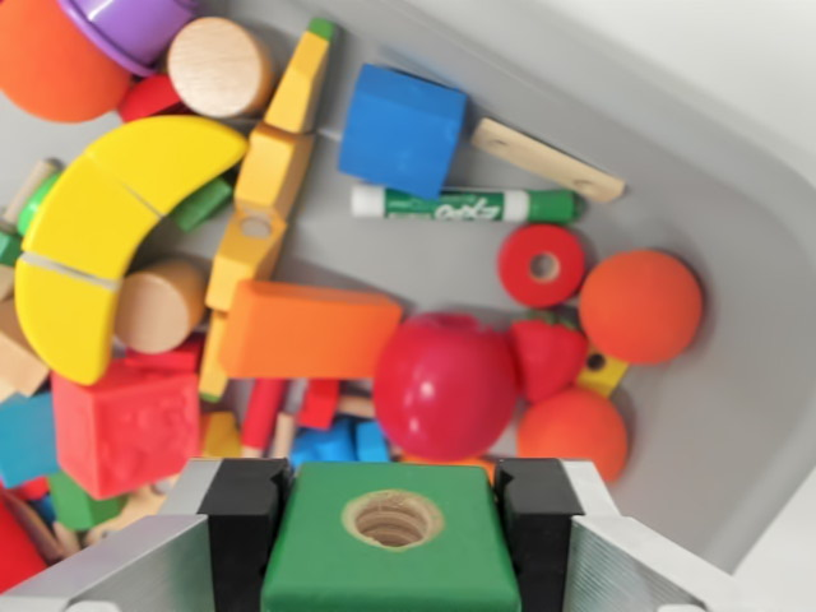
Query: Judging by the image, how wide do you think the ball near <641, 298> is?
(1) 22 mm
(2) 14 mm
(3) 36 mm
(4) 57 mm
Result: (4) 57 mm
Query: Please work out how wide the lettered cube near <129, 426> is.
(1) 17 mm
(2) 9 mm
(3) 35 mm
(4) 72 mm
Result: (4) 72 mm
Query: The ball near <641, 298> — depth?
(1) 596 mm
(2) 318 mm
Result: (2) 318 mm
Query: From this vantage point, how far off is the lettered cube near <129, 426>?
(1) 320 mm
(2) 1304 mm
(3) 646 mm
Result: (1) 320 mm
